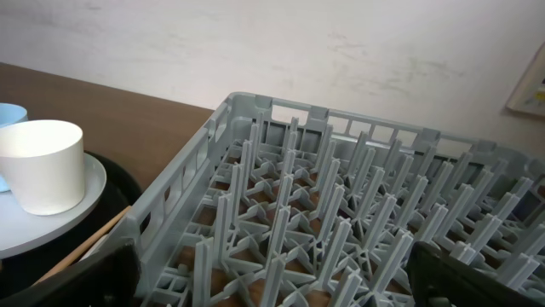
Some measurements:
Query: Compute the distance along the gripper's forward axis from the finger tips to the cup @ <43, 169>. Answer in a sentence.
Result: The cup @ <43, 169> lies ahead of the gripper tips, along the gripper axis, by 15 centimetres.
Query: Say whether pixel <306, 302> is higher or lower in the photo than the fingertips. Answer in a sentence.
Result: Pixel <306, 302> is lower in the photo.
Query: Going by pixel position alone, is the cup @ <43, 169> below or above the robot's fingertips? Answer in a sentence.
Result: The cup @ <43, 169> appears above the robot's fingertips in the shot.
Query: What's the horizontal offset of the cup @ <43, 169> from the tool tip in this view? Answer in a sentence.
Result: The lateral move that lines the hand up with the cup @ <43, 169> is 21 centimetres to the left.
